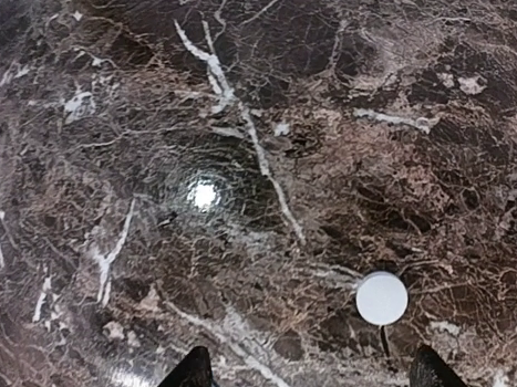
How much do the fingers need to go left or right to get in line with the cap at <382, 299>? Reply in plain English.
Just about 32 millimeters to the right.
In the direction the fingers point, how far is the cap at <382, 299> ahead of the jaws? Reply in plain English.
60 millimeters more.
